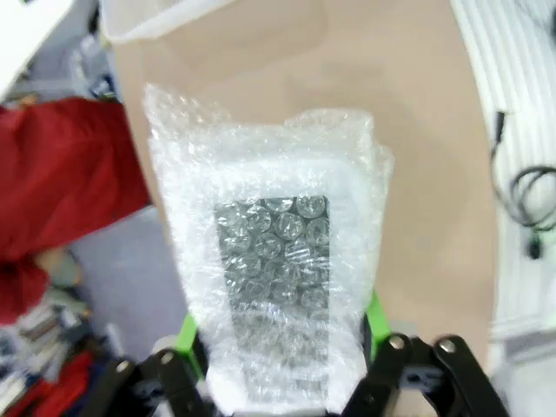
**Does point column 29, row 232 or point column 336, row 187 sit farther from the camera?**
point column 29, row 232

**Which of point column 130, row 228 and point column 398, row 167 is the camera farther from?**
point column 130, row 228

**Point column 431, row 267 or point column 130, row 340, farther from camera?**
point column 130, row 340

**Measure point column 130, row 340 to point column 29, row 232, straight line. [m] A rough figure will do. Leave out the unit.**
2.18

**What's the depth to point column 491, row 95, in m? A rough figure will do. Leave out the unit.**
0.47

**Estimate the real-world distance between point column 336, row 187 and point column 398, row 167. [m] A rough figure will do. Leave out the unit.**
0.39

